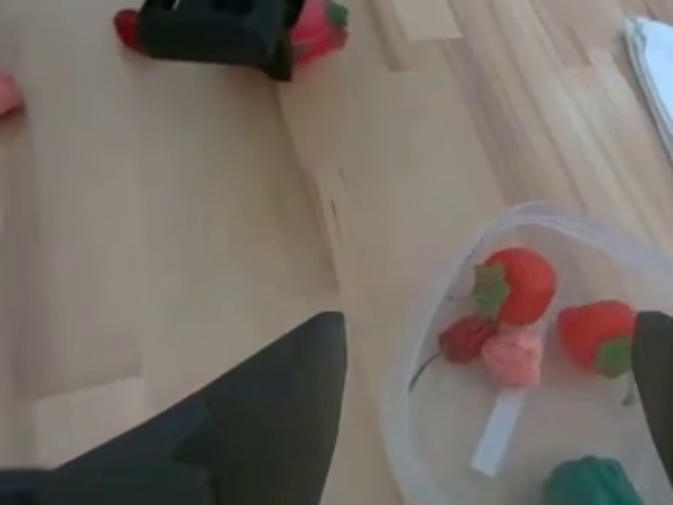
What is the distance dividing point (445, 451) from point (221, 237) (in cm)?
14.7

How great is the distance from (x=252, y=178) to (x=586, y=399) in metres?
0.205

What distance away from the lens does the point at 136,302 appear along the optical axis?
297 millimetres

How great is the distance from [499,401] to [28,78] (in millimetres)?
287

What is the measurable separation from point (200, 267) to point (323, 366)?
226mm

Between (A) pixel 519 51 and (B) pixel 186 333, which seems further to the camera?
(A) pixel 519 51

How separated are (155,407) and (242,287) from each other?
0.064 m

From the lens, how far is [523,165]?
0.371m

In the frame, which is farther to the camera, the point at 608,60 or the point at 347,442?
the point at 608,60

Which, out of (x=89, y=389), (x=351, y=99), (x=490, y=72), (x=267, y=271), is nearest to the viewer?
(x=89, y=389)

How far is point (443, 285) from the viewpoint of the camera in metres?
0.322

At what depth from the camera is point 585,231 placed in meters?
0.356

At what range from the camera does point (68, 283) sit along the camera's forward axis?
297 mm

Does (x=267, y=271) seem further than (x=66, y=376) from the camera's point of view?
Yes

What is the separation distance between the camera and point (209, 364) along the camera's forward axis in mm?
288

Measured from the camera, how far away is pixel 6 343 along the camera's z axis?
0.281 meters

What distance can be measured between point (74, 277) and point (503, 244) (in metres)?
0.212

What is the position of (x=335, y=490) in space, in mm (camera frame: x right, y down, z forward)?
(1, 100, 271)

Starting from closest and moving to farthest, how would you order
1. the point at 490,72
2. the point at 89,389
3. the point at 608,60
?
1. the point at 89,389
2. the point at 490,72
3. the point at 608,60

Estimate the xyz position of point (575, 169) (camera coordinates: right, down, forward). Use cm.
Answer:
(15.1, -5.2, 37.6)

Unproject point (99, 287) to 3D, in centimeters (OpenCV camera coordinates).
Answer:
(-10.3, 1.5, 29.8)

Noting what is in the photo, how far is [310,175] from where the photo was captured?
1.126 ft

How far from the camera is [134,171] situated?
0.328 metres
